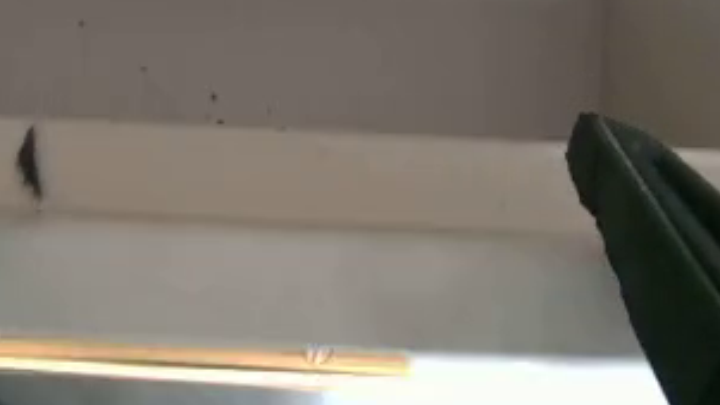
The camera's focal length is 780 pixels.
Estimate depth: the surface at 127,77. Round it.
27 centimetres

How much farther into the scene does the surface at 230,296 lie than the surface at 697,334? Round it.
2 centimetres

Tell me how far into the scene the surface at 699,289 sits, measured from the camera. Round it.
10 centimetres

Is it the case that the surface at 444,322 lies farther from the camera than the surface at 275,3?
no

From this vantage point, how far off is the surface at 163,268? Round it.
12 centimetres

